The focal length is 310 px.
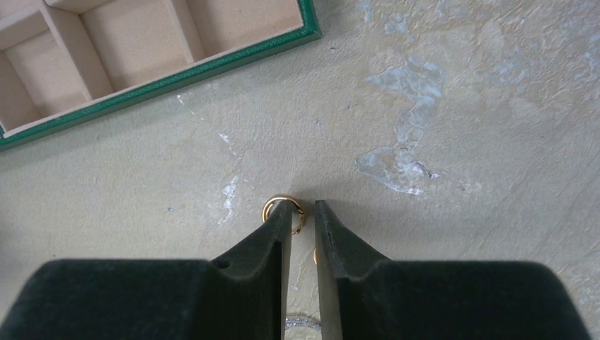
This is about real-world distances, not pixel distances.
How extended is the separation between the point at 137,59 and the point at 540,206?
0.193 m

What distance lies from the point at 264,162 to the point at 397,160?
0.063 meters

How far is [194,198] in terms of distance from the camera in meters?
0.161

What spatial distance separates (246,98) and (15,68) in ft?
0.365

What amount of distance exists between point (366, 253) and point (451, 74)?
87mm

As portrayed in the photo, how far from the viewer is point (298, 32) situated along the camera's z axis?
0.106 m

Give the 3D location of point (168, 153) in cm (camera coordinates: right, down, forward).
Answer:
(-6.9, -1.1, 15.4)

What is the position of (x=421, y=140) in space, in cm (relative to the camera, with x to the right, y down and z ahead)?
(5.1, -1.5, 13.5)

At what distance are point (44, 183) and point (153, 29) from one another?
0.371 ft

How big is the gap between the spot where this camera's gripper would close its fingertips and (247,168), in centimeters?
3.3

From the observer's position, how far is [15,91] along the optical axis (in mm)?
142

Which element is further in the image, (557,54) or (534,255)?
(534,255)

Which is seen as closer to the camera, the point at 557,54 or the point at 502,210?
the point at 557,54

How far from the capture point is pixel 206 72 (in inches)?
4.65

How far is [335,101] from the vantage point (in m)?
0.135

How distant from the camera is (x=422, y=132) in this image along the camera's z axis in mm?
134

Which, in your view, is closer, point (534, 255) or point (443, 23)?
point (443, 23)

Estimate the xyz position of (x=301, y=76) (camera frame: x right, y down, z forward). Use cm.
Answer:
(-0.2, -4.3, 13.3)

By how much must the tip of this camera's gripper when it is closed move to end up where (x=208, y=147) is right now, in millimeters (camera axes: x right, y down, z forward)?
(-46, -29, 1)

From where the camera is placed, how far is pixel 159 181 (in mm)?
160

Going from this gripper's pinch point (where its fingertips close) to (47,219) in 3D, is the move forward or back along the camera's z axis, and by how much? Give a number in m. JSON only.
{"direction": "forward", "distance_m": 0.029}

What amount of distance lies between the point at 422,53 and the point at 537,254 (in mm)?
110

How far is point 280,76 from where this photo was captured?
13.5 cm

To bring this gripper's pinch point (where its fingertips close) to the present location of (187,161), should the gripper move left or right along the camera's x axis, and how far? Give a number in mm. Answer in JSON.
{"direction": "left", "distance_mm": 58}

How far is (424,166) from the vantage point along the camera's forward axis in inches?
5.47
